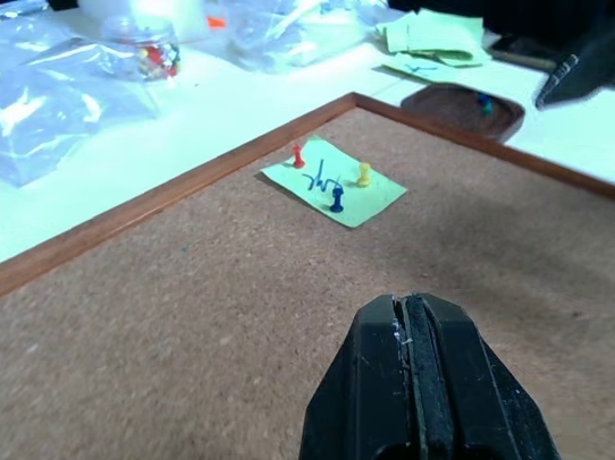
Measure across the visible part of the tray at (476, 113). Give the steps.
Physical size ~ 9.8 cm
Endpoints: (411, 94), (521, 126)
Size in pixels = sqrt((521 - 411)**2 + (126 - 94)**2) = 115 px
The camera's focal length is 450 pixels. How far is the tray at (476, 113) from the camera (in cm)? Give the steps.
Distance from the camera = focal length * physical size / size in pixels = 450 * 9.8 / 115 = 38.3 cm
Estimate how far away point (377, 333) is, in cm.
7.4
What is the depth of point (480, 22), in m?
0.525
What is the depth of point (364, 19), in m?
0.498
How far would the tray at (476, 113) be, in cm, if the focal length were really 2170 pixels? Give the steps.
Distance from the camera = focal length * physical size / size in pixels = 2170 * 9.8 / 115 = 184.9 cm
